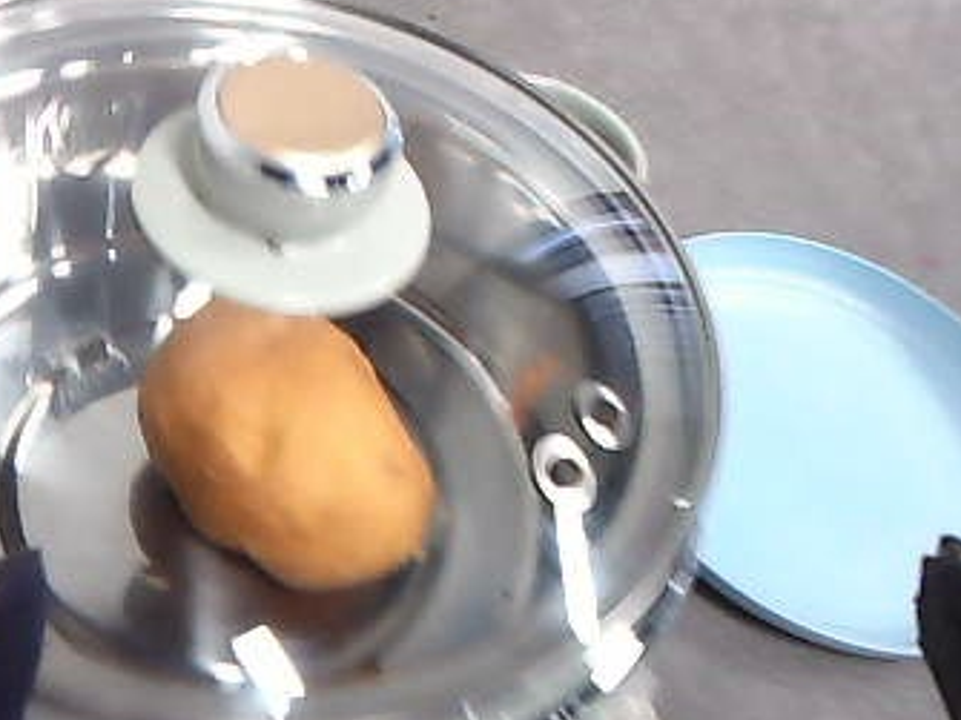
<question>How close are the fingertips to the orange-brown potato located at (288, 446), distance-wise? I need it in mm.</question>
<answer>222 mm.</answer>
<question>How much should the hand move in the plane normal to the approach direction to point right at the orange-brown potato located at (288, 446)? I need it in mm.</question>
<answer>Left 54 mm and down 81 mm.</answer>
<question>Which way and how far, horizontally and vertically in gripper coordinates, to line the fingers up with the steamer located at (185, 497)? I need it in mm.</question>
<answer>Left 87 mm and down 105 mm.</answer>
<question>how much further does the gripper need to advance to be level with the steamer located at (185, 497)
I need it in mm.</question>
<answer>215 mm.</answer>
